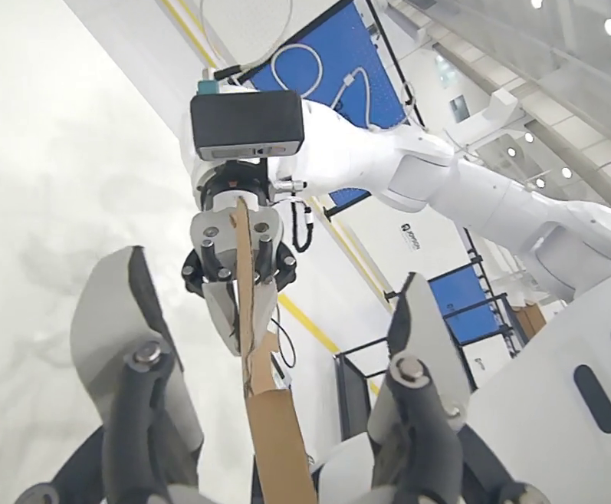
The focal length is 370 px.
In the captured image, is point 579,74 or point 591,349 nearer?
point 591,349

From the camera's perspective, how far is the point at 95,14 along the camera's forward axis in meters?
1.717

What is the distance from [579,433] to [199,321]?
0.455m

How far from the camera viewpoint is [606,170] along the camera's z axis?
4.321m

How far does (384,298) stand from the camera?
162.34 inches

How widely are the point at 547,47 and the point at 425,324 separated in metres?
6.140

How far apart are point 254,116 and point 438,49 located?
22.632 ft

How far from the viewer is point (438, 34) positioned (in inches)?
234.62

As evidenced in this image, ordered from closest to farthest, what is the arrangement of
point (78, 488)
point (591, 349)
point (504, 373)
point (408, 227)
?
1. point (78, 488)
2. point (591, 349)
3. point (504, 373)
4. point (408, 227)

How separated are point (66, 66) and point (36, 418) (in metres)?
0.441

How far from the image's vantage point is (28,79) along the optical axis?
403 mm

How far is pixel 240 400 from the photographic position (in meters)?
0.510

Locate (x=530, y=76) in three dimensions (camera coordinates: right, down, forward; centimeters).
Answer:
(310.9, -242.9, 523.6)

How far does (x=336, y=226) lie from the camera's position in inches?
148.12

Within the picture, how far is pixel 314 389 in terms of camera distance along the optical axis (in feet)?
6.590

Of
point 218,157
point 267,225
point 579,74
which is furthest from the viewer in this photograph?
point 579,74

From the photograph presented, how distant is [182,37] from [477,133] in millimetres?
4482

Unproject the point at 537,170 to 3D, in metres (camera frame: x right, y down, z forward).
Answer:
(3.230, -1.133, 5.253)

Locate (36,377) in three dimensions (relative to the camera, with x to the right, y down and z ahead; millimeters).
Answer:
(-222, 102, 279)

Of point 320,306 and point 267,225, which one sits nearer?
point 267,225

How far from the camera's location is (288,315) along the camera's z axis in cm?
214.8

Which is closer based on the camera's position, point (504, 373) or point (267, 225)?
point (267, 225)

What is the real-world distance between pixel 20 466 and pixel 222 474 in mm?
237
